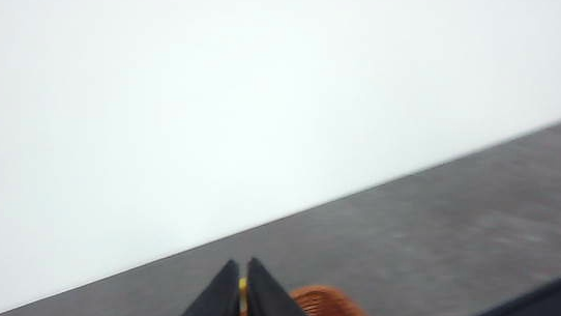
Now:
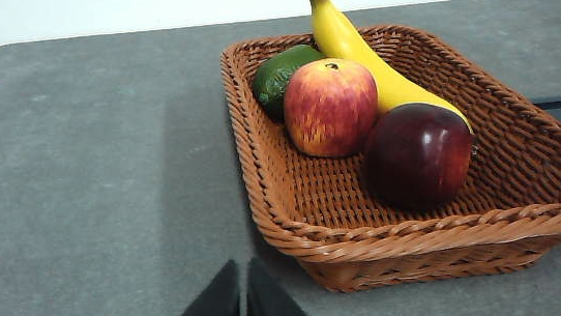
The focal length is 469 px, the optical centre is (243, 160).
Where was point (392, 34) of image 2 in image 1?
[311, 296]
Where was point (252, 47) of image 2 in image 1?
out of view
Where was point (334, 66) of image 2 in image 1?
out of view
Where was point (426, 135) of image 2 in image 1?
out of view
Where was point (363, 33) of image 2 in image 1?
hidden
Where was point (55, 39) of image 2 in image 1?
[3, 314]
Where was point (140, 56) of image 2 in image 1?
out of view
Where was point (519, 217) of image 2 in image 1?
out of view
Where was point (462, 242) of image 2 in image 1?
out of view
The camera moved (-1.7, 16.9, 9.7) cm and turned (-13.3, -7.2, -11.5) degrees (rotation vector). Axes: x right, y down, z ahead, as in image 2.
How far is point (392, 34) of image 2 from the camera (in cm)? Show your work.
In image 1: (311, 296)
Lens distortion: small
Without the rotation = (311, 296) rotated by (13.3, 7.2, 11.5) degrees = (351, 202)
Parallax in y = 202 − 34 = 168 px
Pixels from centre = 202 − 160 = 42 px
Depth = (focal length × move down − pixels from centre × move ahead) ÷ parallax = (469 × 16.9 − 42 × 9.7) ÷ 168 = (7926.1 − 407.4) ÷ 168 = 7518.7 ÷ 168 = 44.8 cm
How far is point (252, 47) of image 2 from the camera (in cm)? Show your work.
In image 1: out of view, so can't triangulate
Depth by eye ≈ 44.4 cm
